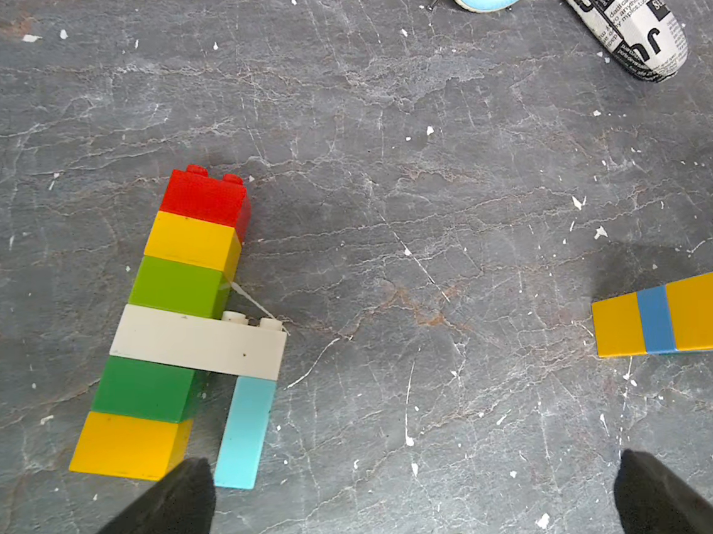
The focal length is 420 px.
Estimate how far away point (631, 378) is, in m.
0.263
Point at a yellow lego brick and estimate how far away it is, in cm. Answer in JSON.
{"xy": [125, 447], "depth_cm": 15.8}
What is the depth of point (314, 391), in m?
0.210
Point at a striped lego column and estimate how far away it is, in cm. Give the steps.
Pixel: (708, 311)
Endpoints: (684, 280), (690, 350)
Size in the image = √((690 − 684)² + (350 − 280)²) = 70 px
Physical size ≈ 3.2 cm
Depth = focal length × physical size / size in the image = 420 × 3.2 / 70 = 19.2 cm
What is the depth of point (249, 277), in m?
0.216
